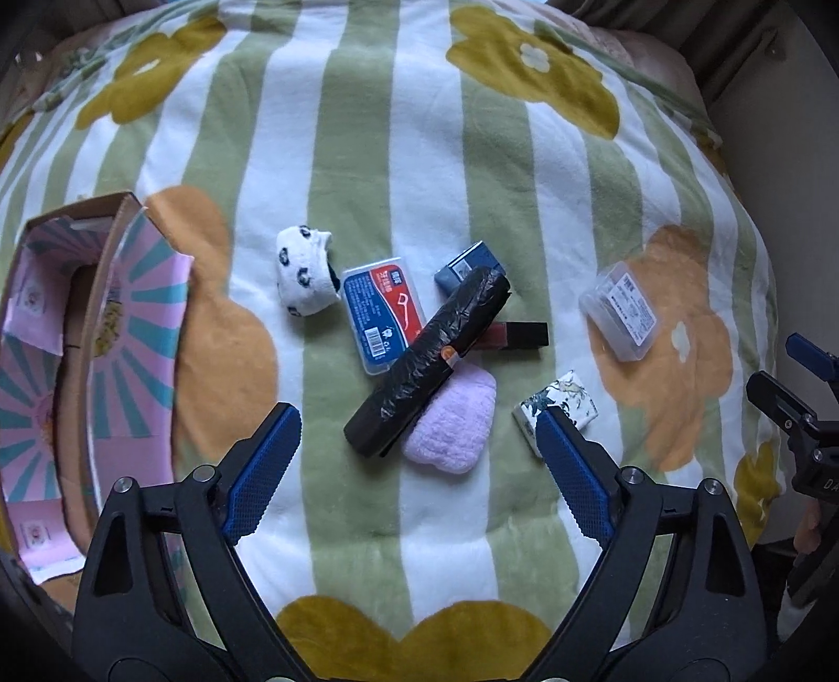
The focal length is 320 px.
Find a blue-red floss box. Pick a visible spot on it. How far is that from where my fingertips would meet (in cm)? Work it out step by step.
Where the fingertips would meet: at (418, 406), depth ≈ 13.1 cm
Blue-red floss box: at (382, 314), depth ≈ 22.0 cm
Ahead = object depth − fingertip depth = 22.0 − 13.1 = 8.9 cm
Right of the fingertips ≈ -2.5 cm
Down from the fingertips ≈ -4.0 cm
Total distance = √(ahead² + right² + down²) = √(8.9² + (-2.5)² + (-4.0)²) = 10.1 cm
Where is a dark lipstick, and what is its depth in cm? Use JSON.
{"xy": [517, 336], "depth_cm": 24.6}
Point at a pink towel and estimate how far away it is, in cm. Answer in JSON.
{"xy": [453, 425], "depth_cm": 19.6}
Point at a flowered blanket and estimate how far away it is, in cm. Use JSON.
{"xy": [419, 131], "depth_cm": 25.9}
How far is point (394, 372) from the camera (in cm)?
19.9
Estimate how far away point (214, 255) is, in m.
0.23
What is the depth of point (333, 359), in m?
0.23
